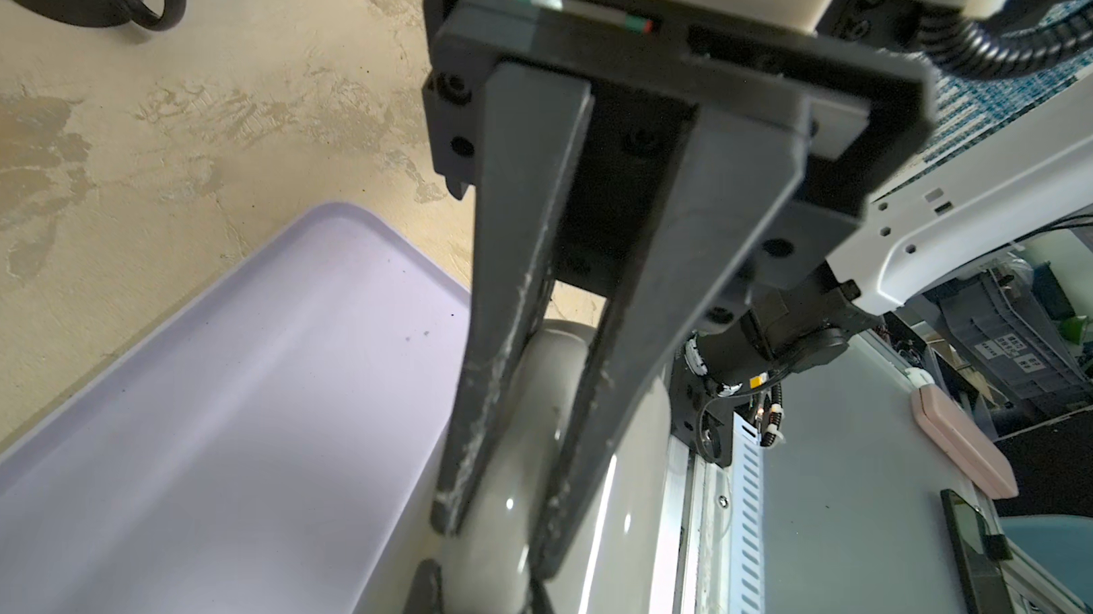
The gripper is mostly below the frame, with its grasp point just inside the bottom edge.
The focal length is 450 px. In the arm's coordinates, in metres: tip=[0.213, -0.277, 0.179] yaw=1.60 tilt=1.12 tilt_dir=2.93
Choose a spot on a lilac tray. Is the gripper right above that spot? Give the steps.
Lilac tray: pixel (124, 592)
Going straight down, the gripper lands at: (496, 585)
Error right in the image ~ -0.091 m
Error up in the image ~ 0.009 m
Image right, in the arm's axes = (cos(yaw), sin(yaw)) = (cos(1.60), sin(1.60)) = (-0.029, 1.000)
Image up, in the arm's axes = (-sin(yaw), cos(yaw)) = (-1.000, -0.029)
Move = error right * image right + error up * image up = -0.091 * (-0.029, 1.000) + 0.009 * (-1.000, -0.029) = (-0.006, -0.091) m
New position = tip + move = (0.213, -0.277) + (-0.006, -0.091) = (0.207, -0.368) m
Length of the move = sqrt((-0.006)**2 + (-0.091)**2) = 0.091 m
Lined up (within 0.02 m)? 0.091 >= 0.02, so no
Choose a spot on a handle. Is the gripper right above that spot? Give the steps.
Handle: pixel (151, 20)
Going straight down, the gripper lands at: (496, 585)
Error right in the image ~ -0.188 m
Error up in the image ~ 0.315 m
Image right, in the arm's axes = (cos(yaw), sin(yaw)) = (cos(1.60), sin(1.60)) = (-0.029, 1.000)
Image up, in the arm's axes = (-sin(yaw), cos(yaw)) = (-1.000, -0.029)
Move = error right * image right + error up * image up = -0.188 * (-0.029, 1.000) + 0.315 * (-1.000, -0.029) = (-0.310, -0.197) m
New position = tip + move = (0.213, -0.277) + (-0.310, -0.197) = (-0.097, -0.474) m
Length of the move = sqrt((-0.310)**2 + (-0.197)**2) = 0.367 m
Lined up (within 0.02 m)? 0.367 >= 0.02, so no
